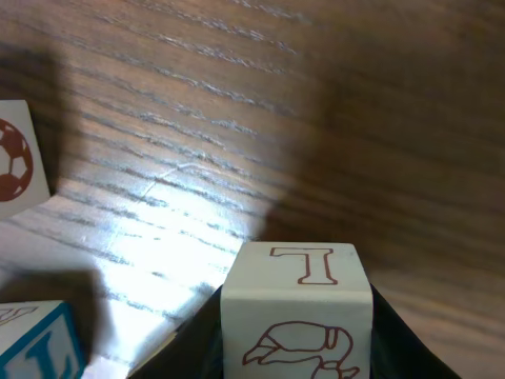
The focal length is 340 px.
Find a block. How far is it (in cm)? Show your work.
Pixel: (296, 298)
Edge pixels: (221, 310), (371, 310)
Span in pixels = 371 - 221 = 150 px
Real span ≈ 3.2 cm
Depth = focal length · real span / span in pixels = 340 · 3.2 / 150 = 7.3 cm
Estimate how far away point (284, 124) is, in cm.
9.7
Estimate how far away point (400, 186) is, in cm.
10.1
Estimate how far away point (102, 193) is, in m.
0.10
